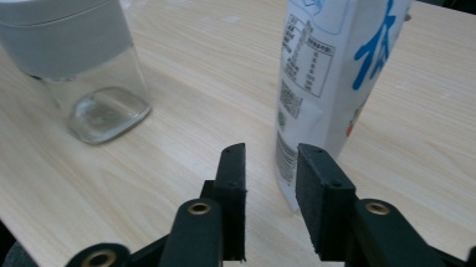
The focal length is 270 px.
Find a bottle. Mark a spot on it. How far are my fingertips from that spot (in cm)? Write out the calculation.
Where the fingertips would meet: pixel (269, 164), depth: about 11.2 cm
Bottle: pixel (65, 37), depth: about 16.3 cm
Forward = object depth - fingertip depth = 16.3 - 11.2 = 5.1 cm
Right of the fingertips: about -12.0 cm
Down from the fingertips: about -7.4 cm
Total distance = sqrt(forward^2 + right^2 + down^2) = sqrt(5.1^2 + (-12.0)^2 + (-7.4)^2) = 15.0 cm
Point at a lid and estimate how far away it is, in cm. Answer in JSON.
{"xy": [19, 13], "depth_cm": 14.6}
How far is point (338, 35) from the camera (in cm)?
11.2
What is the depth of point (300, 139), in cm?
15.7
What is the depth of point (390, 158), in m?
0.23
